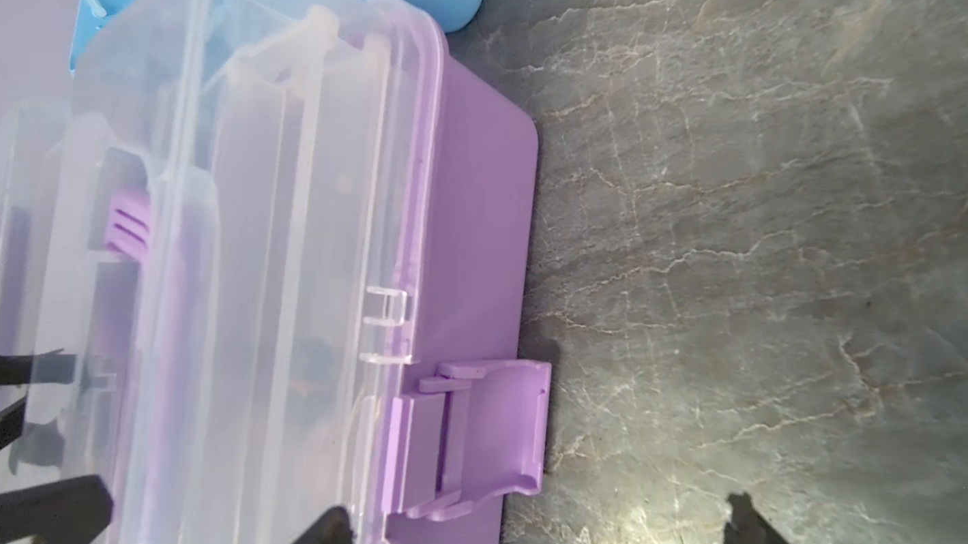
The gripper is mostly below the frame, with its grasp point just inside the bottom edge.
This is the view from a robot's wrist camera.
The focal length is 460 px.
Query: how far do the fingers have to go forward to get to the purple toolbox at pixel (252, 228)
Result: ~5.0 centimeters.
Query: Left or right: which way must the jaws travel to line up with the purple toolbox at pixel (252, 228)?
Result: Left.
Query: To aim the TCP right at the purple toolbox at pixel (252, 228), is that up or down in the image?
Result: Up.
